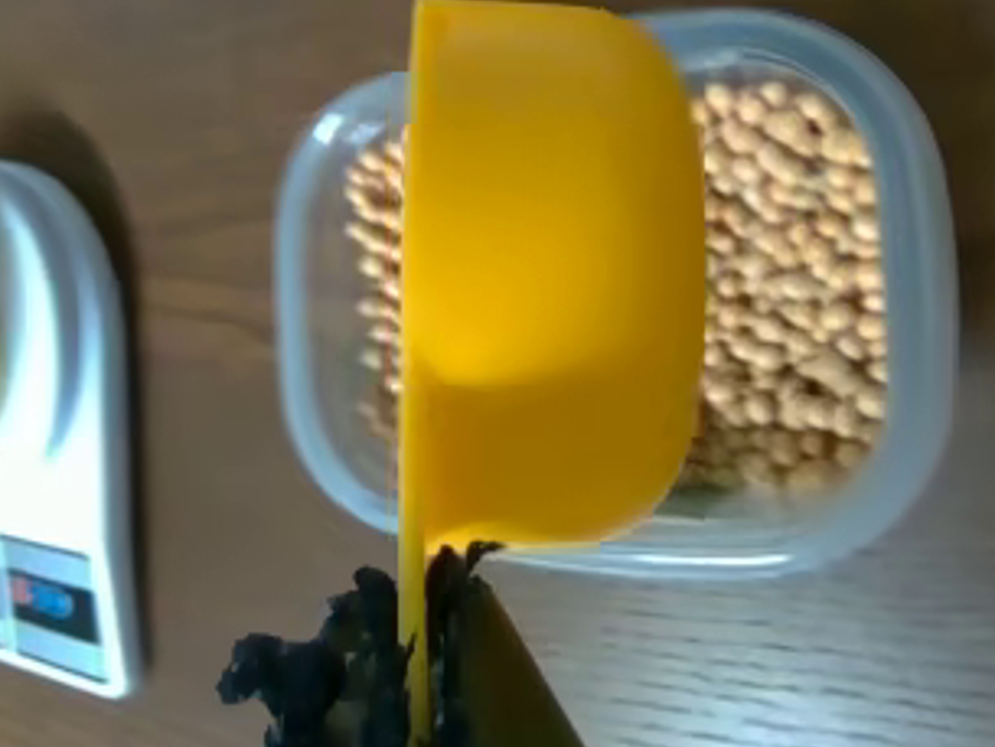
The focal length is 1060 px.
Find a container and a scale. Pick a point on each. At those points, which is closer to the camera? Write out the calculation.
Container: pixel (722, 536), depth ≈ 21.5 cm
Scale: pixel (17, 523), depth ≈ 45.2 cm
Comparison: 21.5 < 45.2
Answer: container
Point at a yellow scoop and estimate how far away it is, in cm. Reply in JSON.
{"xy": [556, 164], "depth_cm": 10.3}
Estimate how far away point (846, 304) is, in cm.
22.0
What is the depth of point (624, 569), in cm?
22.4
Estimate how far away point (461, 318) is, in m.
0.098
